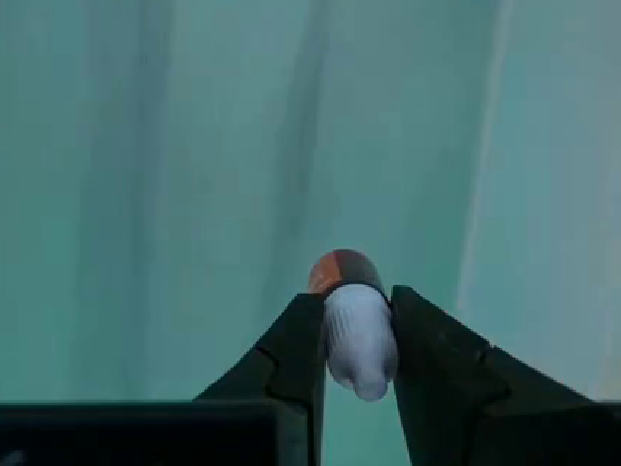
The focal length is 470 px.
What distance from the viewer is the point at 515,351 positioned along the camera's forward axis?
7.39 inches

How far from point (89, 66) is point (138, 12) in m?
0.02

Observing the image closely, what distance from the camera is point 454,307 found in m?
0.18

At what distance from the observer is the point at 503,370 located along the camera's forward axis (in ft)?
0.22

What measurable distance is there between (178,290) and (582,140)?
0.15 meters

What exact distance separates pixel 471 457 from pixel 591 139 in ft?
0.50

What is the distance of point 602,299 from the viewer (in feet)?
0.62

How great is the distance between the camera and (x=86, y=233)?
0.15 m

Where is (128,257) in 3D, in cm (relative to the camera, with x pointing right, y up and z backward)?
(-5.8, -0.8, -15.0)

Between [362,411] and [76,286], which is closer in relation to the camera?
[76,286]

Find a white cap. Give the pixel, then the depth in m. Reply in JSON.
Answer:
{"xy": [359, 338], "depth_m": 0.088}

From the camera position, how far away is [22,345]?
15.0cm

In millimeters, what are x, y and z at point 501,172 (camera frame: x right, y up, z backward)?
(68, 22, -168)

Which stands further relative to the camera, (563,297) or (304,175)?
(563,297)

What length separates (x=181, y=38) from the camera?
13.8 centimetres

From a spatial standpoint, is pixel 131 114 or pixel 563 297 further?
pixel 563 297

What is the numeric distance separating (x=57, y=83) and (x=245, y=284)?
83mm

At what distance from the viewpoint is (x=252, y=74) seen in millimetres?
144
